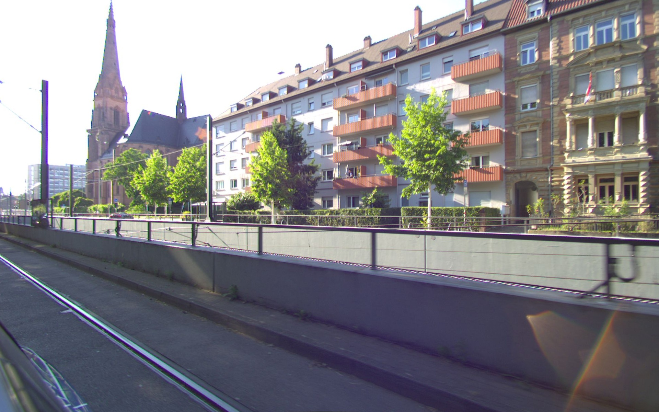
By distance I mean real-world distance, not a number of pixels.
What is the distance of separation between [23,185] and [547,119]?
8029cm

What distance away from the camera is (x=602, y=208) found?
71.3 feet

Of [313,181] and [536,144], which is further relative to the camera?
[313,181]

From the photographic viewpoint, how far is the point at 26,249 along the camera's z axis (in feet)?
44.7

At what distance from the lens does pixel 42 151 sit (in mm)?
14943

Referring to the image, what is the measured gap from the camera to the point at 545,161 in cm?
2529

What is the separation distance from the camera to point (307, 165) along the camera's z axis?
135 ft

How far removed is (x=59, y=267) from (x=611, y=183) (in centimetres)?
2983

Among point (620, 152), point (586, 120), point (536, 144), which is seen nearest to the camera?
point (620, 152)

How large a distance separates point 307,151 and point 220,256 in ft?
78.2

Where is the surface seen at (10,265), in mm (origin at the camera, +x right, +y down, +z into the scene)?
(-8746, 1656, 9539)

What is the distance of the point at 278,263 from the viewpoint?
16.4m

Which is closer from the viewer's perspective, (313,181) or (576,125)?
(576,125)

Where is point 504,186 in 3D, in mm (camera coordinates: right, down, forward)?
(14241, -1394, 27152)

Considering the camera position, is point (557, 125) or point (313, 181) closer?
point (557, 125)

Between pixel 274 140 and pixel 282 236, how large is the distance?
17.0 metres

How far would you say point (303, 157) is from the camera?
36.1 m

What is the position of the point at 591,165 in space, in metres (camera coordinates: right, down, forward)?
(17.17, -2.44, 22.01)

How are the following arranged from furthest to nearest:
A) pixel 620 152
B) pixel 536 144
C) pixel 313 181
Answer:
pixel 313 181
pixel 536 144
pixel 620 152

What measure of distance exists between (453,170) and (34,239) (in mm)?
20879

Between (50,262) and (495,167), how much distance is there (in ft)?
89.7

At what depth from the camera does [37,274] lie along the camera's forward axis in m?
8.19

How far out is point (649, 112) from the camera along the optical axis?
70.5 feet
